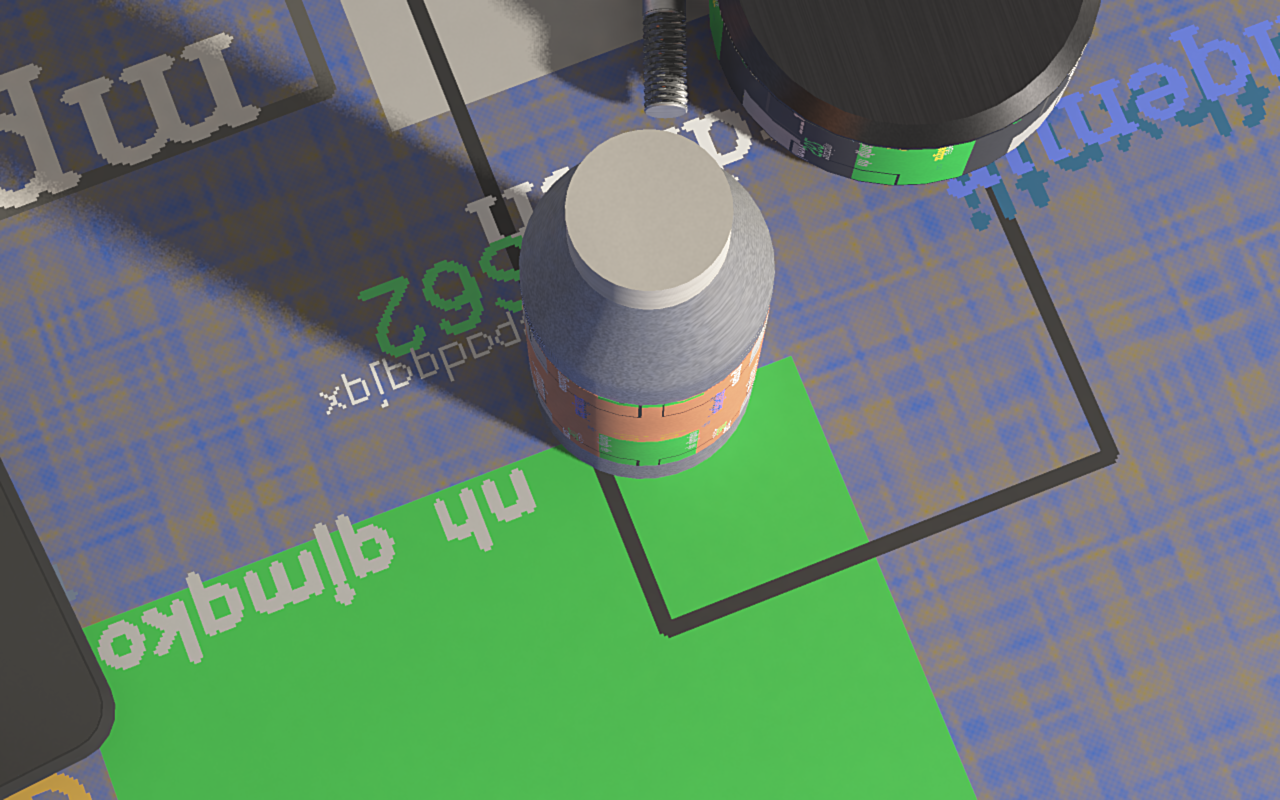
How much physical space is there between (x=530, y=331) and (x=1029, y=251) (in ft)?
0.447

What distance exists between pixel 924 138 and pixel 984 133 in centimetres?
1.3

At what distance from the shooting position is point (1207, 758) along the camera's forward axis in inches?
23.80

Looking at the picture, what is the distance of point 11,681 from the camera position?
598mm

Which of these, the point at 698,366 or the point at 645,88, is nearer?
the point at 698,366

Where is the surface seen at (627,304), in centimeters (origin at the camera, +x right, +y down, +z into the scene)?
(-0.2, -1.7, 50.9)

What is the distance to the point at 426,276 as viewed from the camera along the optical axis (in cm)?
62.7

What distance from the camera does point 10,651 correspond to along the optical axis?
59.9 cm

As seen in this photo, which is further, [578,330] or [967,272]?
[967,272]

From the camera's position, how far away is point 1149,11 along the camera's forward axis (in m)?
0.642

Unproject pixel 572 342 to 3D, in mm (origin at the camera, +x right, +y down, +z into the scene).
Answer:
(-13, -11, 528)

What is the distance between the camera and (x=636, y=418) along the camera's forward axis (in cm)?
55.6

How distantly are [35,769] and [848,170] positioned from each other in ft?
0.716

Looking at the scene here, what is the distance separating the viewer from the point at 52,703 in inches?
23.50

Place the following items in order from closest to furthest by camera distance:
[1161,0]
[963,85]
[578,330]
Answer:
1. [578,330]
2. [963,85]
3. [1161,0]

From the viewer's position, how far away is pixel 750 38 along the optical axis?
60.4cm
